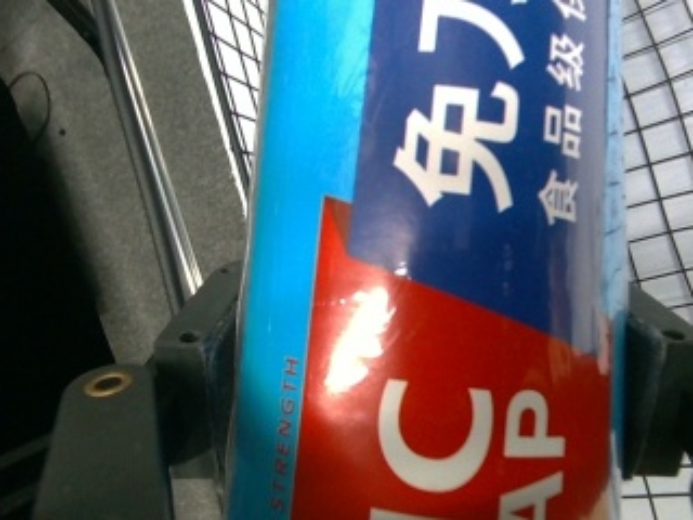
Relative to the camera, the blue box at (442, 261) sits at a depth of 58 millimetres.
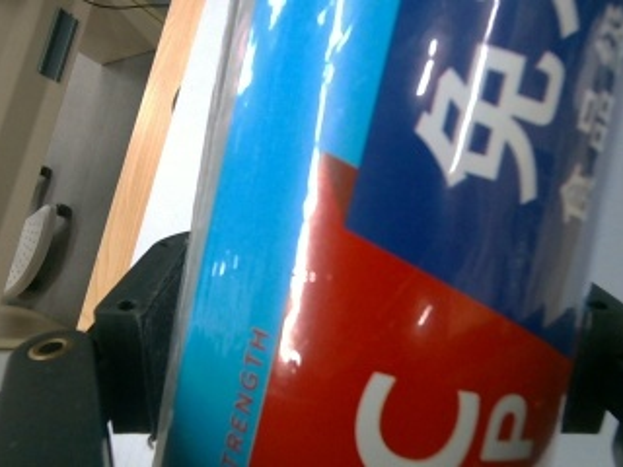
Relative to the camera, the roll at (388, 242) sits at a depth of 54 millimetres.
